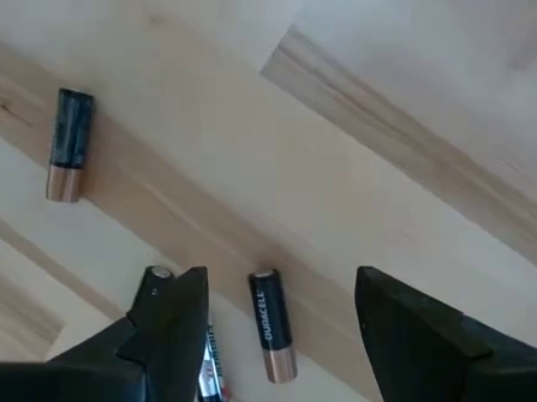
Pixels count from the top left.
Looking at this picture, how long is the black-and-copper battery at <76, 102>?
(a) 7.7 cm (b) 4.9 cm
b
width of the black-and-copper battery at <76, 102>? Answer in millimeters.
14 mm
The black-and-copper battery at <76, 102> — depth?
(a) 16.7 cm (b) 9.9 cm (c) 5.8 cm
a
